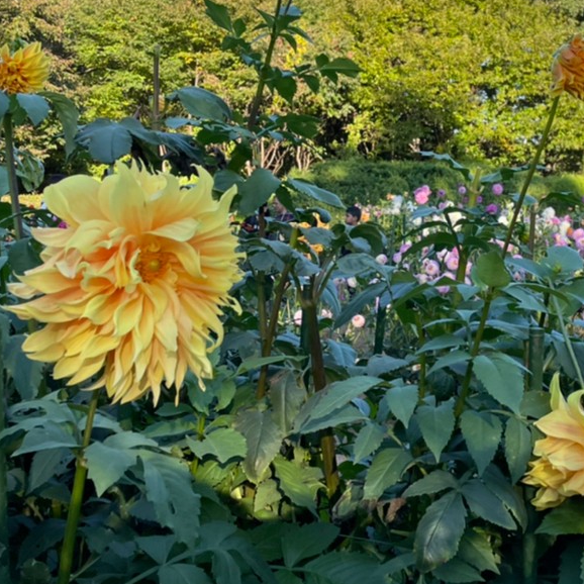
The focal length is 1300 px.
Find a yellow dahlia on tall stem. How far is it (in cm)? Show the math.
Location: (131, 281)
Edge pixels: (83, 382), (176, 176)
Size in the image = √((176 − 83)² + (382 − 176)²) = 226 px
True size ≈ 22.1 cm
Depth = focal length × true size / size in the image = 1300 × 22.1 / 226 = 127.1 cm
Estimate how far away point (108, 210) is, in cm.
127.5
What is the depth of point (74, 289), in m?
1.274
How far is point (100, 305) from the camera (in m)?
1.254
